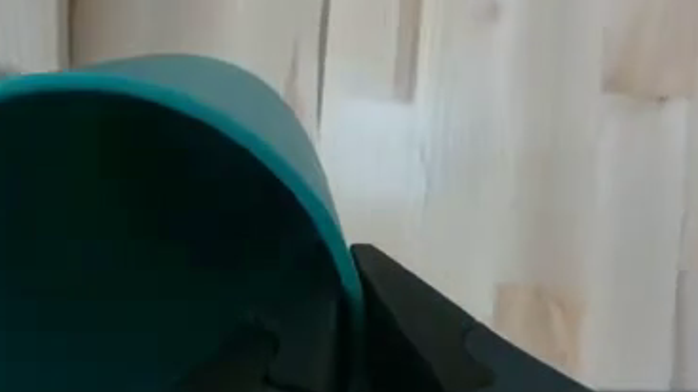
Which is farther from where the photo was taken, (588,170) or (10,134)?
(588,170)

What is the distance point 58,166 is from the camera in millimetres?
125

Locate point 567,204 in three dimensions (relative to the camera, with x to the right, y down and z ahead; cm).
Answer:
(10.1, 0.4, 30.2)

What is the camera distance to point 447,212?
29.6 centimetres

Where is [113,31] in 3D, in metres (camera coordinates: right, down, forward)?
(-0.111, -0.077, 0.277)

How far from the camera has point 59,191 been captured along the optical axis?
12.7 centimetres

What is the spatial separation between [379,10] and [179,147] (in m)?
0.168

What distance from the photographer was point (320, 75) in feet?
0.943

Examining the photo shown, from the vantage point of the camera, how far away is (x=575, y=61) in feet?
0.985

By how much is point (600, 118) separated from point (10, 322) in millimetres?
270

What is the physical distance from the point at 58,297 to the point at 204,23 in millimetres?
189

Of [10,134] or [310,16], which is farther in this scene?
[310,16]

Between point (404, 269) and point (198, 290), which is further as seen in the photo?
point (198, 290)

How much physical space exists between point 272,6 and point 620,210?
190mm

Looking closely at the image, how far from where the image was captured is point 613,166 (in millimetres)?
303

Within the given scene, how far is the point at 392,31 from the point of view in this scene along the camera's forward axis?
291mm

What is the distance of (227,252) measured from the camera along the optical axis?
0.152 metres

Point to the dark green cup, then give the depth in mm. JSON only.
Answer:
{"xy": [80, 261], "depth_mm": 131}
